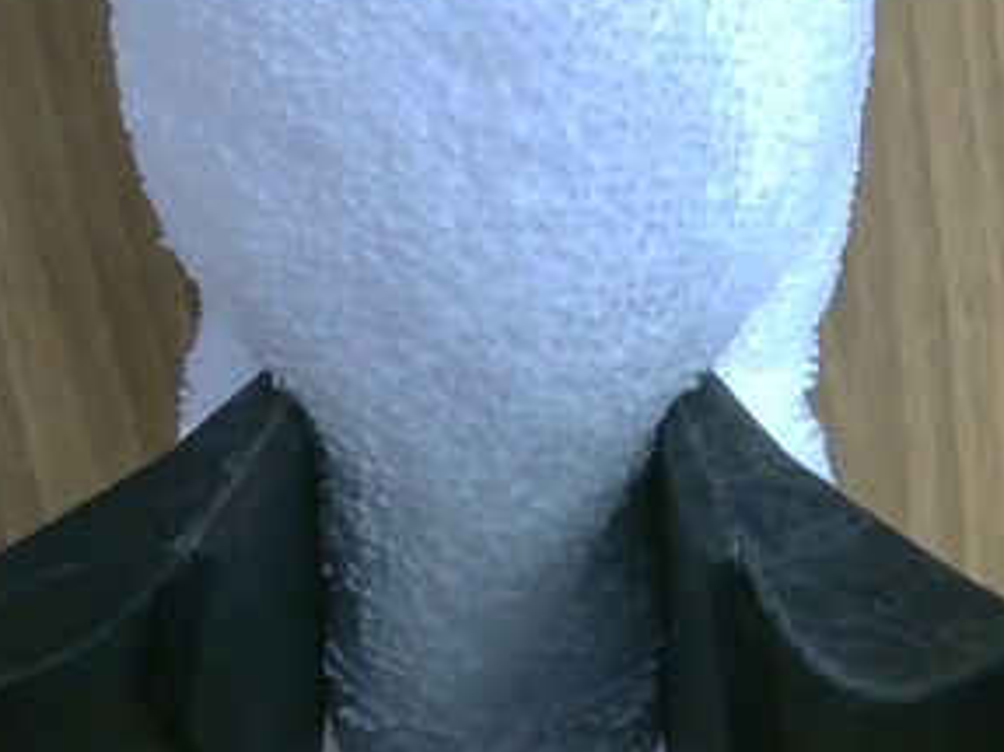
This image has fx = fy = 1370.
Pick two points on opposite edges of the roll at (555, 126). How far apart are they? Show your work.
Real size ≈ 6.3 cm
Opposite edges: (134, 136), (861, 120)
Apparent size = sqrt((861 - 134)^2 + (136 - 120)^2) = 727 px
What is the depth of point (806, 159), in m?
0.12
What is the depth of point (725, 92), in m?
0.11
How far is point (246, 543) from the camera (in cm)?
9.5
